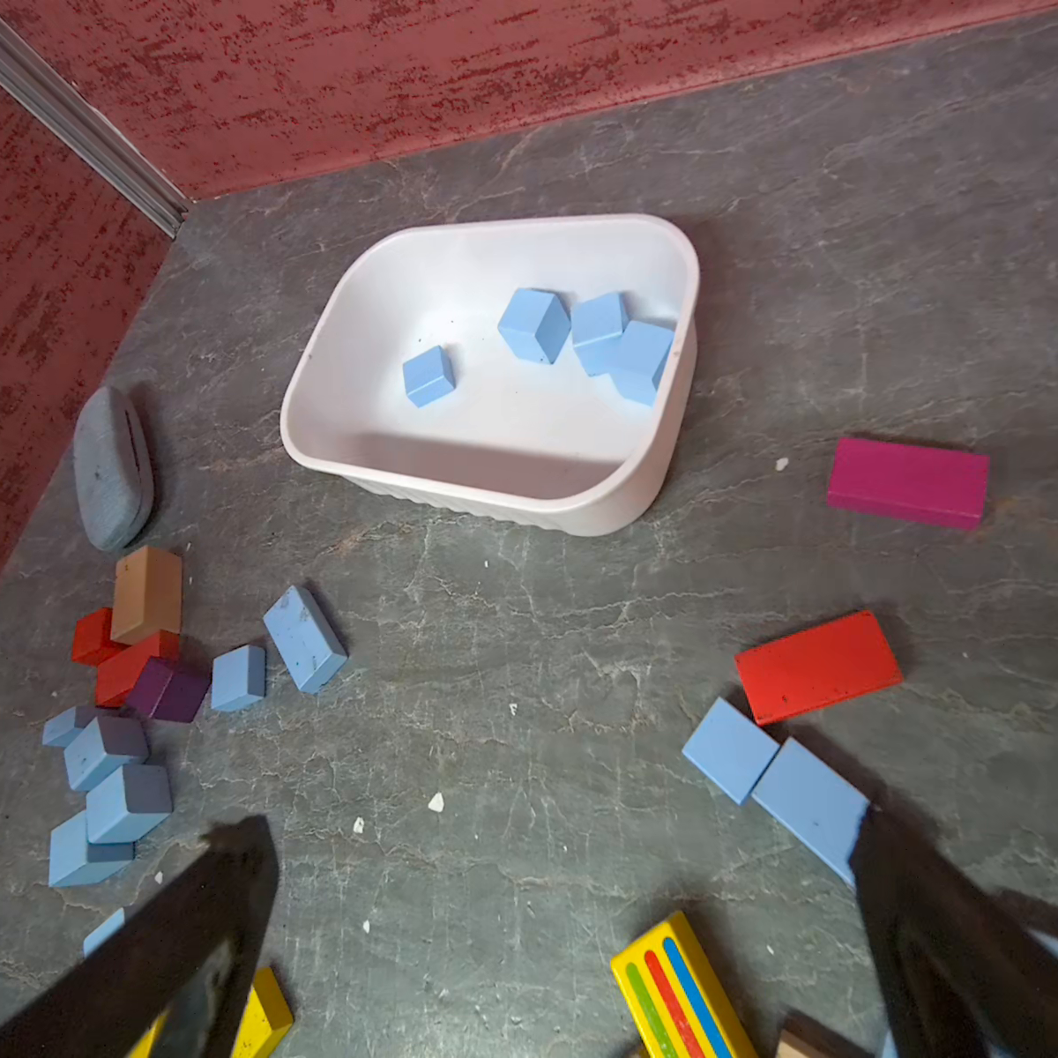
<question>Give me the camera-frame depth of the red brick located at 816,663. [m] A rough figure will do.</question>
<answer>Around 0.25 metres</answer>
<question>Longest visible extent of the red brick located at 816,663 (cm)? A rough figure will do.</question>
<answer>Around 6 centimetres</answer>
